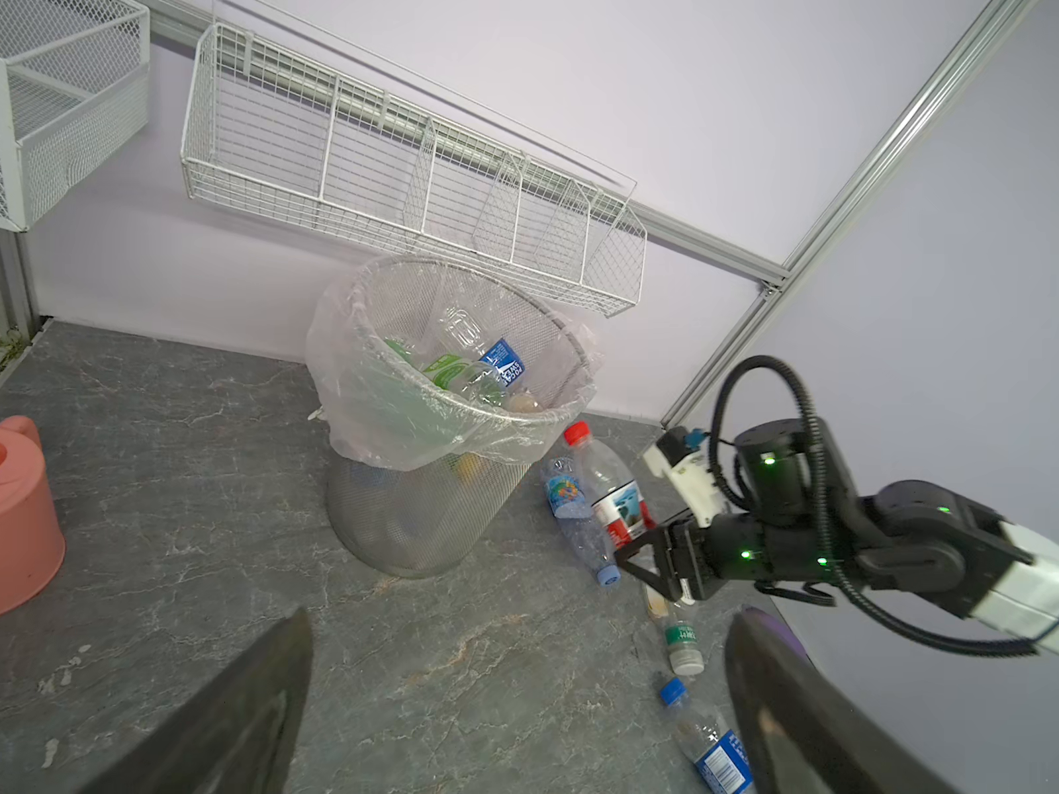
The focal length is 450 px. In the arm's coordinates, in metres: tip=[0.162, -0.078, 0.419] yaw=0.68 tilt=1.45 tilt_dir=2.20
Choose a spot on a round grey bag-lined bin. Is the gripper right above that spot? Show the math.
Round grey bag-lined bin: pixel (431, 453)
Going straight down, the gripper lands: below the picture
Error right in the picture: about 0.007 m
Error up in the picture: about 0.230 m
Picture right, in the arm's axes = (cos(yaw), sin(yaw)) = (cos(0.68), sin(0.68)) = (0.778, 0.629)
Picture up, in the arm's axes = (-sin(yaw), cos(yaw)) = (-0.629, 0.778)
Move = error right * picture right + error up * picture up = 0.007 * (0.778, 0.629) + 0.230 * (-0.629, 0.778) = (-0.139, 0.183) m
Target = tip + move = (0.162, -0.078) + (-0.139, 0.183) = (0.023, 0.105) m
Length of the move = sqrt((-0.139)^2 + 0.183^2) = 0.230 m
Lined up (within 0.02 m)? 0.230 >= 0.02, so no
